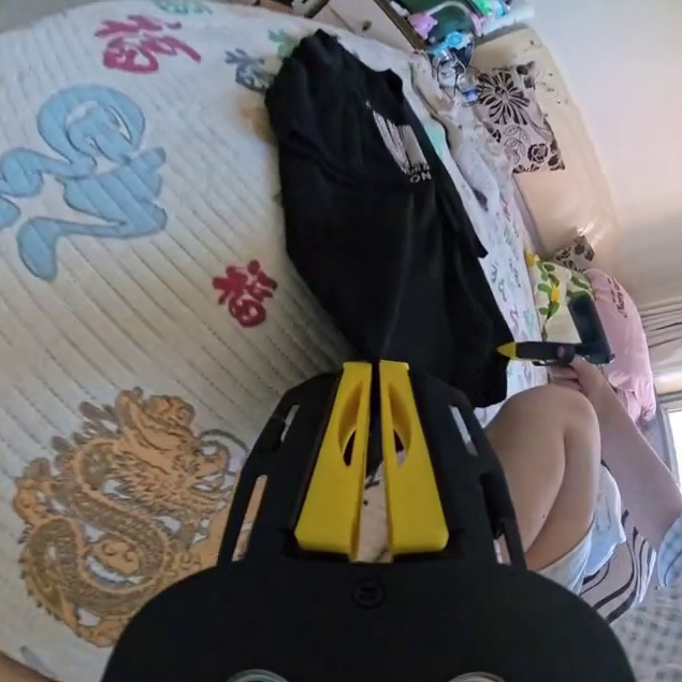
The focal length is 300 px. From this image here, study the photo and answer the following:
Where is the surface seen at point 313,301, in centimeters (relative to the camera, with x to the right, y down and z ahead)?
(-2.7, -3.7, 28.5)

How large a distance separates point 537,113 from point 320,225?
1.857m

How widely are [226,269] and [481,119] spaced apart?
5.580ft

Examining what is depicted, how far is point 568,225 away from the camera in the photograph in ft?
5.647

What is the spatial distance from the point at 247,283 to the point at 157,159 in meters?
0.137

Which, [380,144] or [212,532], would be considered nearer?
[212,532]

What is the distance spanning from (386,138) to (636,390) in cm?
161.2

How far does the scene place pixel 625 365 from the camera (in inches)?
42.36

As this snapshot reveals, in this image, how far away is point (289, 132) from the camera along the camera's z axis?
0.275m

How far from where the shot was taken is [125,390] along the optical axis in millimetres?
167

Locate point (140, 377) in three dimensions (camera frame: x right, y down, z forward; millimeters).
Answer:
(-133, 22, 176)

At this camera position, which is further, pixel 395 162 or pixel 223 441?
pixel 395 162

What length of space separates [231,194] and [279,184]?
59 mm

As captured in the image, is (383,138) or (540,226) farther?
(540,226)

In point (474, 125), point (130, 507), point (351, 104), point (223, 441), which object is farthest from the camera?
point (474, 125)

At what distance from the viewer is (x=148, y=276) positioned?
19.2cm

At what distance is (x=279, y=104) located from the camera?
287 millimetres

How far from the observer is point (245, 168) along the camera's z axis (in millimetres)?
262

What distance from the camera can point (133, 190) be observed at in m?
0.190

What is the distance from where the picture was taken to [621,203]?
145.7 centimetres

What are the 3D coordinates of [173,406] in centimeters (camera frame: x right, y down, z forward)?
(-11.4, 4.2, 18.6)

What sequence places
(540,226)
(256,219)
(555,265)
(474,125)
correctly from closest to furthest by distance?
(256,219) → (474,125) → (555,265) → (540,226)

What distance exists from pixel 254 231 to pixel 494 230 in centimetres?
96.7
